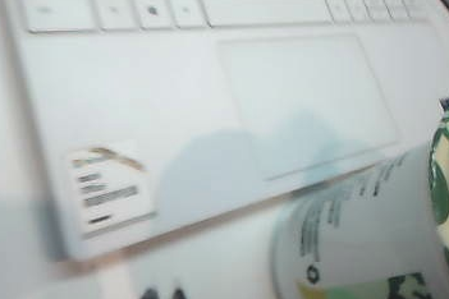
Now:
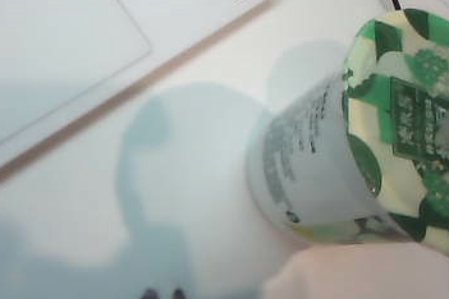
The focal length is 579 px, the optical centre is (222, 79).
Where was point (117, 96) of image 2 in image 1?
[372, 166]
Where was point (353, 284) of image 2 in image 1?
out of view
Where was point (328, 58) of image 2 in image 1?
out of view
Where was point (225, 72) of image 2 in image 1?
hidden
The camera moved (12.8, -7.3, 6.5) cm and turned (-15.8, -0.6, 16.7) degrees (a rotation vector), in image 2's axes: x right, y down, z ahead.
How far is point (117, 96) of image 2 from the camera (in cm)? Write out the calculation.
In image 1: (372, 166)
Lens distortion: small
Corrected for the turn = (372, 166) rotated by (15.8, 0.6, -16.7) degrees = (375, -41)
Disparity in x = 375 − 117 = 258 px
Pixels from centre = 375 − 222 = 153 px
Depth = (focal length × move right − pixels from centre × move ahead) ÷ disparity = (579 × 12.8 − 153 × 6.5) ÷ 258 = (7411.2 − 994.5) ÷ 258 = 6416.7 ÷ 258 = 24.9 cm
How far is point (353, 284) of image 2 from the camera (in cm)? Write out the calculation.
In image 1: out of view, so can't triangulate
Depth ≈ 27.7 cm
